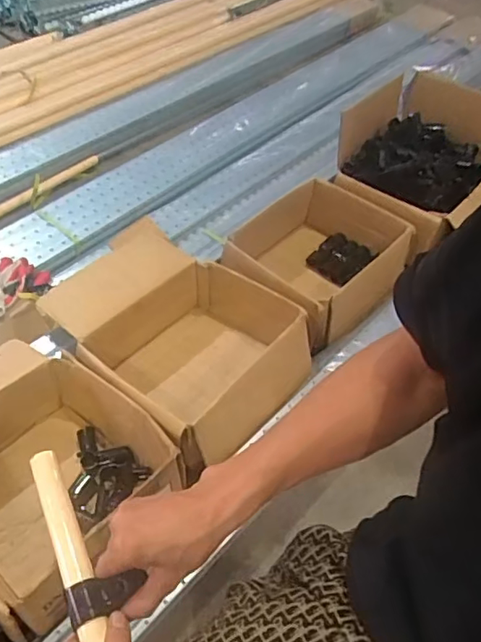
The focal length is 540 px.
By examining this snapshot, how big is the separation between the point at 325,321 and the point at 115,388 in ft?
1.397

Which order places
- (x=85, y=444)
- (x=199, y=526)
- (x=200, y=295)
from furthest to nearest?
1. (x=200, y=295)
2. (x=85, y=444)
3. (x=199, y=526)

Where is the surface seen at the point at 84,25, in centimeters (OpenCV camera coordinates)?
(-59.9, -112.4, 203.7)

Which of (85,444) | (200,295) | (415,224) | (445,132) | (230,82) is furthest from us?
(230,82)

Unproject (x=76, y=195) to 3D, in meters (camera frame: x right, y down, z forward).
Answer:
(-0.425, -0.324, 1.363)

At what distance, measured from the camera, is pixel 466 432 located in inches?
13.68

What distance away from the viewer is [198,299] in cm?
114.5

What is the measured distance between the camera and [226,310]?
3.709 ft

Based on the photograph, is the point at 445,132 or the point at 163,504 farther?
the point at 445,132

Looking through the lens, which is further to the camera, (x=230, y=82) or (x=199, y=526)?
(x=230, y=82)

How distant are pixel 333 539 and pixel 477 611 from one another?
0.444ft

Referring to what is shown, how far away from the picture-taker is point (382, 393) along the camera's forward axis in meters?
0.475

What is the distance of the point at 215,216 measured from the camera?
141.3cm

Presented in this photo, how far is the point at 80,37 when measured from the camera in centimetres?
191.0

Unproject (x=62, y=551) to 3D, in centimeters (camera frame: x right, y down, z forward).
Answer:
(-15.9, 20.6, 46.1)

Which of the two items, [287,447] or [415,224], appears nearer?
[287,447]

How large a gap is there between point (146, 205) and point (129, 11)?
126.8 cm

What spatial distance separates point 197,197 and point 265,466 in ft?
3.583

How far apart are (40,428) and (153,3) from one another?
2044 millimetres

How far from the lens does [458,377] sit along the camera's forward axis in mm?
350

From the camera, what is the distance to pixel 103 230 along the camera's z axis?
1314mm

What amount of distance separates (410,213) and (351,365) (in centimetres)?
87.7

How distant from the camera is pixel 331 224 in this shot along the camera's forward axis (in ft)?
4.363
